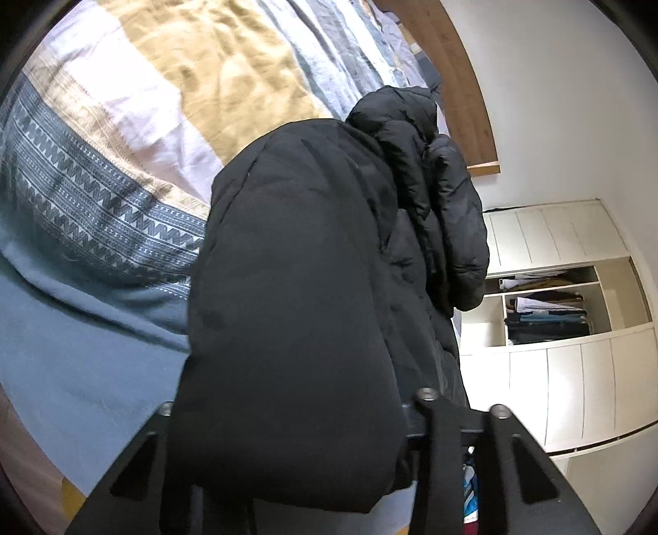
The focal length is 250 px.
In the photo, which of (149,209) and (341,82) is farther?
(341,82)

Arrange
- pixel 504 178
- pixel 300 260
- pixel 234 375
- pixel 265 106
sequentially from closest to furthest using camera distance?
1. pixel 234 375
2. pixel 300 260
3. pixel 265 106
4. pixel 504 178

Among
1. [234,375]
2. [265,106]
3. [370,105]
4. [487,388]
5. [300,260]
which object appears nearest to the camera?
[234,375]

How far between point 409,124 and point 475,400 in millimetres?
1755

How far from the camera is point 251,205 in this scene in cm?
9.3

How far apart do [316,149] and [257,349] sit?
0.371 ft

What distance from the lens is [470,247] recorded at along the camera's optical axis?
1.025 feet

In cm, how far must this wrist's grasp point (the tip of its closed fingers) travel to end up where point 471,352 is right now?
186.4

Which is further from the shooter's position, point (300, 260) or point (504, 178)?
point (504, 178)

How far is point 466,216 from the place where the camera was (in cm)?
32.2

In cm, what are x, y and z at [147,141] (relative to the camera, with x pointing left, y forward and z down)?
(10.0, 9.3, -7.5)

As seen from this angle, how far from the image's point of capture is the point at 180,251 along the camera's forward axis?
116 millimetres

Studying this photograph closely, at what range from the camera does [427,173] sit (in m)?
0.299

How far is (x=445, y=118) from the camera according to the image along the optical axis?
1.532 m

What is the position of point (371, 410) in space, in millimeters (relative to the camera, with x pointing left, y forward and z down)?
(-11, 65, 37)

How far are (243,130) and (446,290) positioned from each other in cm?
33.0

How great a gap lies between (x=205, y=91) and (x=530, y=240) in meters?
2.478

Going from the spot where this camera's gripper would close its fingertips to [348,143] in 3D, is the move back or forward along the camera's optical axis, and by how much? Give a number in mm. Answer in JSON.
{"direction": "forward", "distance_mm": 40}

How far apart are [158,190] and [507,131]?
7.658 feet

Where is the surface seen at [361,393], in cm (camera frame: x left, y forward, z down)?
(-0.8, 6.7, 3.2)

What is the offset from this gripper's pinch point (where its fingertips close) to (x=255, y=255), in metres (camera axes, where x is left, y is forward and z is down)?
(0.026, -0.047, -0.043)

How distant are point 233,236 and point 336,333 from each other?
50 millimetres

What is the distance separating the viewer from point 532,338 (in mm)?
1393

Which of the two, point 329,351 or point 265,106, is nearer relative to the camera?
point 329,351

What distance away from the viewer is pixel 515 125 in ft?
4.460

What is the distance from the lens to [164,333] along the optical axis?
0.112 metres

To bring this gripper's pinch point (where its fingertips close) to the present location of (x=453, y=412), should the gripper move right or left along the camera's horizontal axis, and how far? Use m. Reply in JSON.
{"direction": "right", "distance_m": 0.040}
